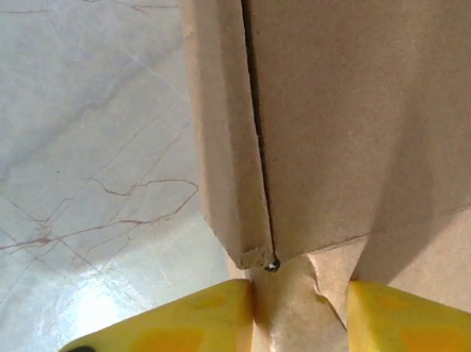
> State the gripper-frame displacement from the fingertips to the cardboard at (420,114). Answer in centimeters. Digits only. Count right and down and forward as positive.
(+2.4, -4.1, +0.9)
